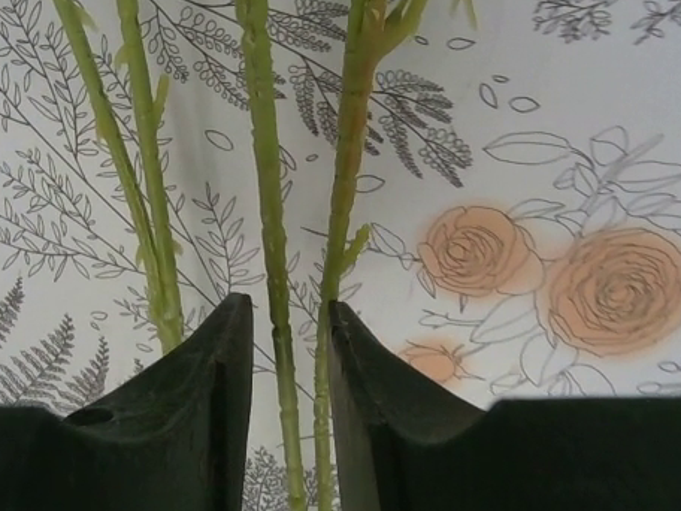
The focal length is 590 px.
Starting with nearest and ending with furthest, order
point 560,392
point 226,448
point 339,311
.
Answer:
point 226,448
point 339,311
point 560,392

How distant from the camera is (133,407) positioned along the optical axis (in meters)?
0.079

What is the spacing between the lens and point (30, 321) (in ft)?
0.577

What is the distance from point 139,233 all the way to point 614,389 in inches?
5.71

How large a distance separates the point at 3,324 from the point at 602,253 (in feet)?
0.585

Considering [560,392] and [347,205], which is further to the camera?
[560,392]

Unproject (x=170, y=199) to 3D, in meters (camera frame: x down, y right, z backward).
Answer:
(-0.015, -0.047, -0.157)

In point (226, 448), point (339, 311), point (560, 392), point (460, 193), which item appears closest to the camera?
point (226, 448)

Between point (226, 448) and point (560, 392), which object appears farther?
point (560, 392)

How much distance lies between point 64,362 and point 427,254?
11.9 cm

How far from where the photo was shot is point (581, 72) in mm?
142

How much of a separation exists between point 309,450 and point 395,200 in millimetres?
91

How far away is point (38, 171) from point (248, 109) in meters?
0.063

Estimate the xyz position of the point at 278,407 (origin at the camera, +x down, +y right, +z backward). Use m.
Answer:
(0.048, -0.020, -0.187)

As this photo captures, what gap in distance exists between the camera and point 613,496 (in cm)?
3.2

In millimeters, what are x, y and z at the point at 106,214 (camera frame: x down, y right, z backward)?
(-12, -66, -160)

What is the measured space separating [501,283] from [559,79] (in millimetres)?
55

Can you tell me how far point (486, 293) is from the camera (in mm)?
167

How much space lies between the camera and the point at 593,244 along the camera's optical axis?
160 mm

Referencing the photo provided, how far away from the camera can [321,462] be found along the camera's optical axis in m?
0.198

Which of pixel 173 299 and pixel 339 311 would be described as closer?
pixel 339 311

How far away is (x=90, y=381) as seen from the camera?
185 mm

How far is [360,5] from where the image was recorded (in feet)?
0.444
